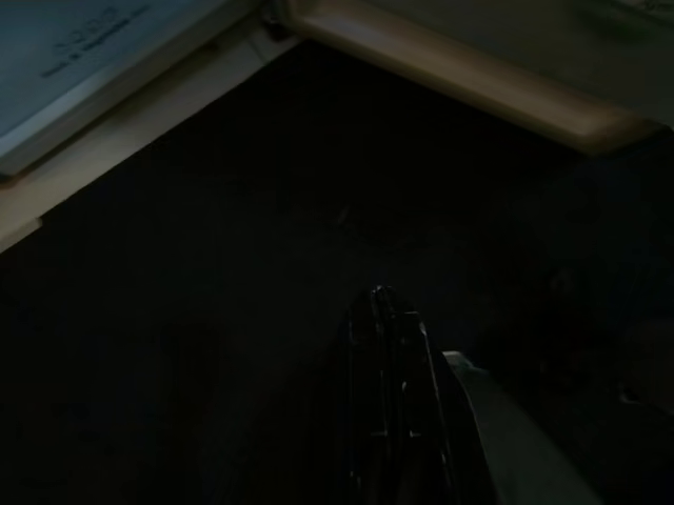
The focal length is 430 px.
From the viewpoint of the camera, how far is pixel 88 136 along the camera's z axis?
0.635 m

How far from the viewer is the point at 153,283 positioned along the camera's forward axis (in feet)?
2.071

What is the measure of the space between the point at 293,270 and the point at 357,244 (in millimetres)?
102

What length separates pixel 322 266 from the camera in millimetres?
635

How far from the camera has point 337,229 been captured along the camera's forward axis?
0.638m

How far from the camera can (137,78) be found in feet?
1.974

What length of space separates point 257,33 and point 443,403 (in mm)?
693

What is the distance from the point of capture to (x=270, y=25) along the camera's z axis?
63.2 centimetres

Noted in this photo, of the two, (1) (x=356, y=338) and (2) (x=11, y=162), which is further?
(2) (x=11, y=162)

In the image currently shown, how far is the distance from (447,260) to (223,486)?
0.468 m

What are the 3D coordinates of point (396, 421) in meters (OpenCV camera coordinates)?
(0.009, 0.027, 0.069)

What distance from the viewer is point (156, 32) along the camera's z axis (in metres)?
0.566

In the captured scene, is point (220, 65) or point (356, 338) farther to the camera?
point (220, 65)

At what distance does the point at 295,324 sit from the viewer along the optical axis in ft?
2.071

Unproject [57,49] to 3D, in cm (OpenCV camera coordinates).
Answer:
(-33.5, -23.8, 50.6)

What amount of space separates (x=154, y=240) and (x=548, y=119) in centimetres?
58.4

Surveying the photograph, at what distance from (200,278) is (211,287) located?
21 mm

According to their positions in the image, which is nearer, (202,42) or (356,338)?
(356,338)

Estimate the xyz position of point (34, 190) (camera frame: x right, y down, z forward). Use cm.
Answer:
(-45.3, -8.9, 63.1)

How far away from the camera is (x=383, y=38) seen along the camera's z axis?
1.887ft

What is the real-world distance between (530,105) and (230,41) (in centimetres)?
44.6
